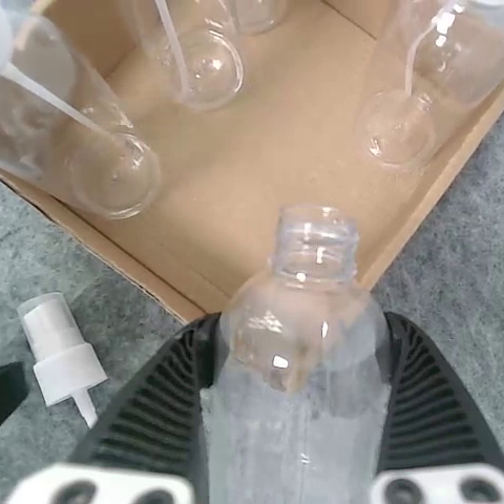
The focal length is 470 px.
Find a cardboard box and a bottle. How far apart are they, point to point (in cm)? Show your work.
Cardboard box: at (275, 149), depth ≈ 22.2 cm
Bottle: at (301, 393), depth ≈ 11.8 cm
Gap in the image plane ≈ 8.5 cm
Depth gap = 22.2 − 11.8 = 10.4 cm
Distance = √(gap in the image plane² + depth gap²) = √(8.5² + 10.4²) = 13.4 cm
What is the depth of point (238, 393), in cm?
12.0
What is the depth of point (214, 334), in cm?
12.6
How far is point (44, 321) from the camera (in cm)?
20.0
